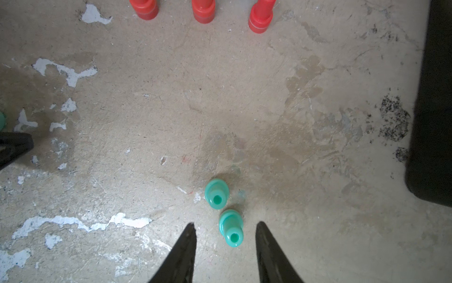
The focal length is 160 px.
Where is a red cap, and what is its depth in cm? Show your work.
Location: (261, 16)
Edge pixels: (250, 13), (272, 17)
Size in the image = sqrt((272 - 250)^2 + (17 - 13)^2) = 22 px
True size: about 2.6 cm
Distance = focal length * true size / size in the image = 160 * 2.6 / 22 = 18.9 cm
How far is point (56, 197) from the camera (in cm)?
16.1
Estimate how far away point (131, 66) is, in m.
0.177
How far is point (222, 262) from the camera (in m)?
0.175
